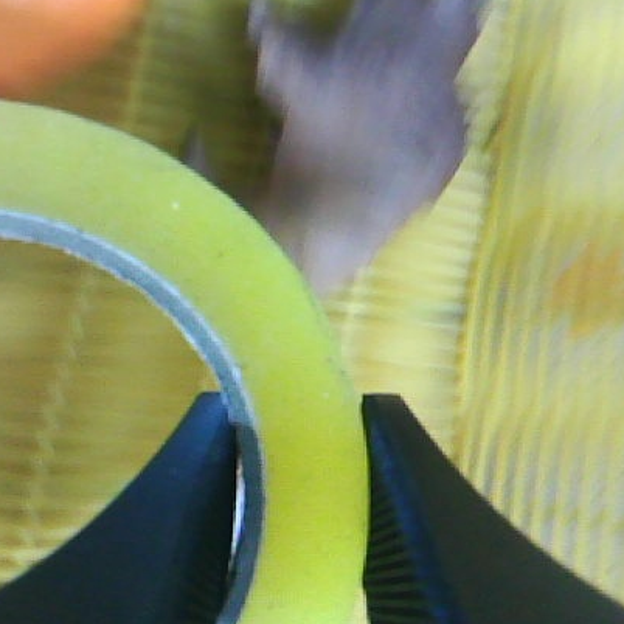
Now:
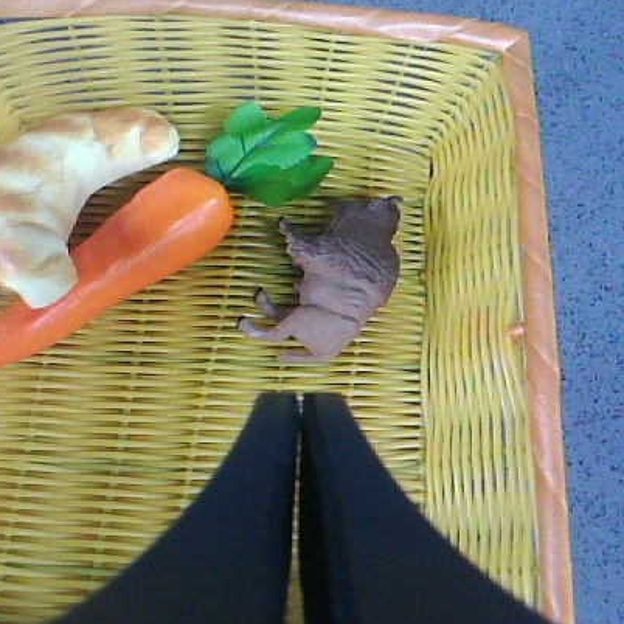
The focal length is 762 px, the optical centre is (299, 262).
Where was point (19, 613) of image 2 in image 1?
out of view
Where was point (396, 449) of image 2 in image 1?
hidden
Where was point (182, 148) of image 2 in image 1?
out of view
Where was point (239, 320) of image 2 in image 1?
hidden
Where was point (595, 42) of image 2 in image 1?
out of view
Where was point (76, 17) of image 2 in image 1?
out of view
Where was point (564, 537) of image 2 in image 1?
out of view
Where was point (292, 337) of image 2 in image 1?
hidden
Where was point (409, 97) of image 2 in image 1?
out of view
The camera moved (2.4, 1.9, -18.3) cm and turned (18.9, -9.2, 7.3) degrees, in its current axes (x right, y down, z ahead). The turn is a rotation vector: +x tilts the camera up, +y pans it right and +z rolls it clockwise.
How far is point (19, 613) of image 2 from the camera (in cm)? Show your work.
In image 1: out of view, so can't triangulate
Depth by eye ≈ 32.0 cm
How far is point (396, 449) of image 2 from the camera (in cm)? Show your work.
In image 1: hidden, so can't triangulate
Depth by eye ≈ 35.2 cm
